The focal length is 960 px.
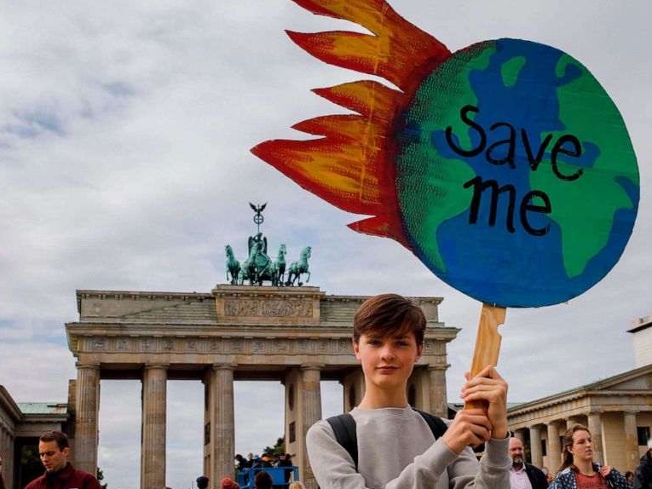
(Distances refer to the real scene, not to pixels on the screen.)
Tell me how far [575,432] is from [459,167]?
17.7ft

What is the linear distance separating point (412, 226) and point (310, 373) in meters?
59.3

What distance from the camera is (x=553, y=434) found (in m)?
66.2

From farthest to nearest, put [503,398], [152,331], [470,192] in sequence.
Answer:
[152,331]
[470,192]
[503,398]

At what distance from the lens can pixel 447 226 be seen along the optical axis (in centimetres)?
333

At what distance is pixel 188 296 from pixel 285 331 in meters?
6.72

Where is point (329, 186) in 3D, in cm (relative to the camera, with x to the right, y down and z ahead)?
(1, -20, 329)

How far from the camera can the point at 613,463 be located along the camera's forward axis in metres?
60.5

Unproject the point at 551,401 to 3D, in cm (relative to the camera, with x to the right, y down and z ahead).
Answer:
(1527, 1067, 6489)

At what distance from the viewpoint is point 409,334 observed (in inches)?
126

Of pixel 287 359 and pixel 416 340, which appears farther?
pixel 287 359

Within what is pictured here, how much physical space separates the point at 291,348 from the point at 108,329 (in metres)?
11.6

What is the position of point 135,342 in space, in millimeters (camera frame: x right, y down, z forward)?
(-11883, 6106, 60430)

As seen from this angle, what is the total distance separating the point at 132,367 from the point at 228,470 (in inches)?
389

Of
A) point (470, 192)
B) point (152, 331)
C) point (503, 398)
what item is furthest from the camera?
point (152, 331)

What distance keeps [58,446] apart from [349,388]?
5975cm

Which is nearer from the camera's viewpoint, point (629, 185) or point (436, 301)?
point (629, 185)

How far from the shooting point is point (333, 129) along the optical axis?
335 cm

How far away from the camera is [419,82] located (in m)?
3.44

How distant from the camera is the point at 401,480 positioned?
9.28ft

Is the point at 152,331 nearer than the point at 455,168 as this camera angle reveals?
No

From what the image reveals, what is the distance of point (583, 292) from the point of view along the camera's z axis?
3317 millimetres

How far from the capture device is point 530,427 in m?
69.4
